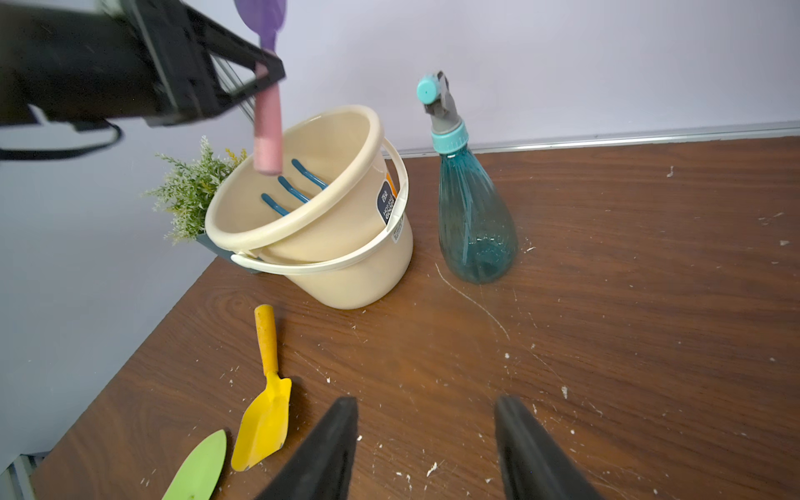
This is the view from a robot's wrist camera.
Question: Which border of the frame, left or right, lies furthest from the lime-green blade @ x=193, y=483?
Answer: right

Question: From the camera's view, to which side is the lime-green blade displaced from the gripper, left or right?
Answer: left

